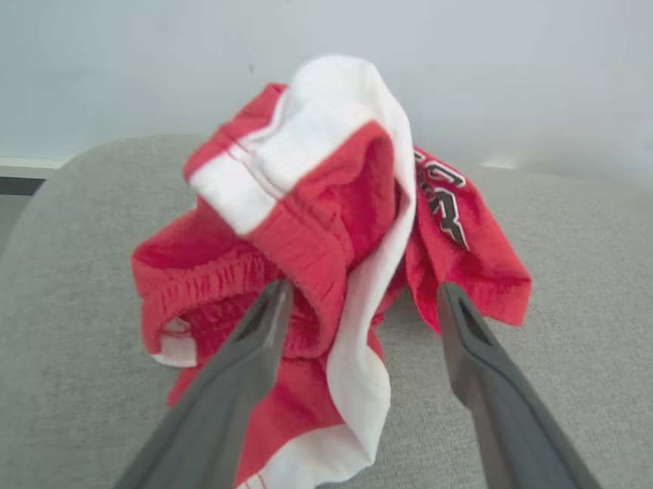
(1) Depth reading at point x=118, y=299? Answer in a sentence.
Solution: The depth is 192 millimeters.
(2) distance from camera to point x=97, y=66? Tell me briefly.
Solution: Depth: 428 millimeters.
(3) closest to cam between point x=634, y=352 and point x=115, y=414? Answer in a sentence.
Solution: Point x=115, y=414 is closer.
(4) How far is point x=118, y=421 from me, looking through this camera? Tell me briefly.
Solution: 159 millimeters.
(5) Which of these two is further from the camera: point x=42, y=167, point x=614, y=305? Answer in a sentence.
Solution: It would be point x=42, y=167.
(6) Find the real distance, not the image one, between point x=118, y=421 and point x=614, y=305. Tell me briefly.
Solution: Estimated: 277 millimeters.
